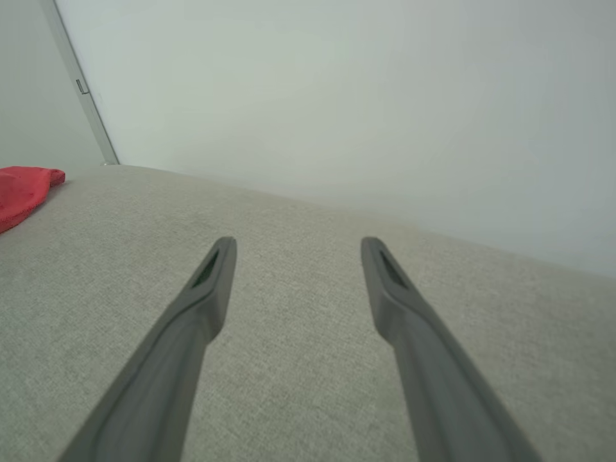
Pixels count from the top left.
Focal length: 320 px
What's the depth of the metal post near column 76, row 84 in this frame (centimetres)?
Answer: Roughly 75.9 cm.
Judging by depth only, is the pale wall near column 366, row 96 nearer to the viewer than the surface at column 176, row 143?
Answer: yes
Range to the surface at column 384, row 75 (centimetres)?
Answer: Looks like 41.9 cm.
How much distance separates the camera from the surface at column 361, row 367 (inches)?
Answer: Maybe 7.3 in.
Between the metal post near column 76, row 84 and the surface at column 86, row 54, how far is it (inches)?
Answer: Close to 3.3 in.
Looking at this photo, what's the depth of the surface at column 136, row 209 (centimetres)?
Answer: It's 37.1 cm away.
